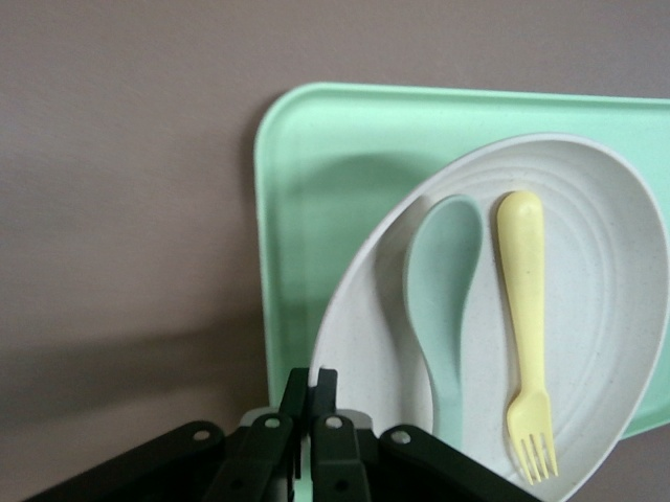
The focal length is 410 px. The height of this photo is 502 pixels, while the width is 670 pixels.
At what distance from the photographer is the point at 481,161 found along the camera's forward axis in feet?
0.567

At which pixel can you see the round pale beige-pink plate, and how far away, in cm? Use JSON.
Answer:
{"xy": [585, 314], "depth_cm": 21.7}

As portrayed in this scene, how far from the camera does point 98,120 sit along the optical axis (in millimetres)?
169

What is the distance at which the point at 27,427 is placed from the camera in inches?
7.22

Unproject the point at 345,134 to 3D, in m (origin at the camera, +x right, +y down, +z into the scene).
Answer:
(0.004, -0.060, 0.201)

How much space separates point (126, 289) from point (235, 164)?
0.077 metres

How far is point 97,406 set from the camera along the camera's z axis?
0.631ft

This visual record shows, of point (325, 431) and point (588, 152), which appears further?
point (588, 152)

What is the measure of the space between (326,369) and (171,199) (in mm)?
104

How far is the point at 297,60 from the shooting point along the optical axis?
0.192 meters

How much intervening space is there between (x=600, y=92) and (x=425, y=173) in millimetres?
142

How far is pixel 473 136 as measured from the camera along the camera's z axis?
0.229 metres

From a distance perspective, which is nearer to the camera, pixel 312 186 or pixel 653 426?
pixel 312 186

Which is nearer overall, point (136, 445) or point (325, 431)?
point (325, 431)

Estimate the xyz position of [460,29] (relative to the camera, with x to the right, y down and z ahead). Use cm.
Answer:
(6.6, -12.2, 21.7)

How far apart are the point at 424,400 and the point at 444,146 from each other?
0.135 m

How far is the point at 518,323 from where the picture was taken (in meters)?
0.207

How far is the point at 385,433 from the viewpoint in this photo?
0.114 meters
